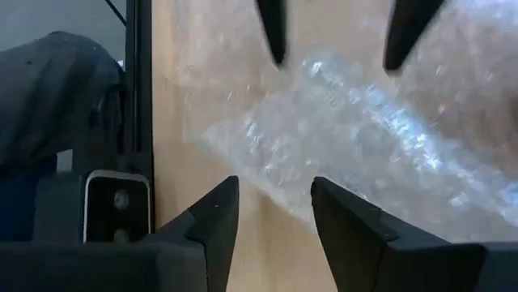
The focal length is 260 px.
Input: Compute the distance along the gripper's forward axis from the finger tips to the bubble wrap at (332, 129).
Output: About 4.5 cm.
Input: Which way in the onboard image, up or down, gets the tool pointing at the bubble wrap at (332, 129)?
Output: Up.
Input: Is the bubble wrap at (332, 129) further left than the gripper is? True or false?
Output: False.
